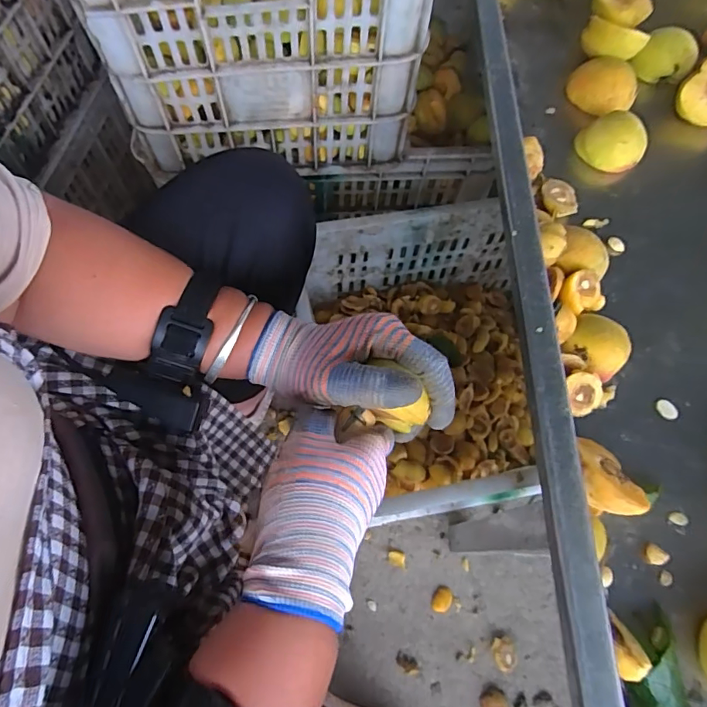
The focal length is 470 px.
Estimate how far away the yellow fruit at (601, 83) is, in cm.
48.6
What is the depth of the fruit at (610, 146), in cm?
45.7
